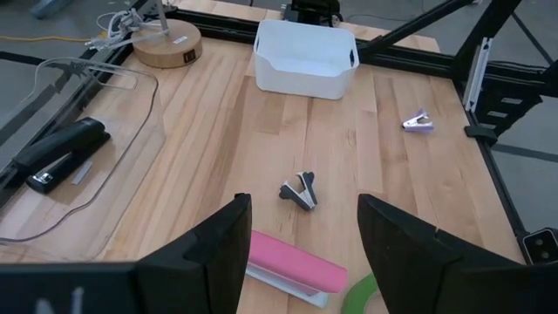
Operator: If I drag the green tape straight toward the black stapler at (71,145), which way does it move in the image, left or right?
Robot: left
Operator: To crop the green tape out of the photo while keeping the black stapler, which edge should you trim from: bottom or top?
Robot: bottom
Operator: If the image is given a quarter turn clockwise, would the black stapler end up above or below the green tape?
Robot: above
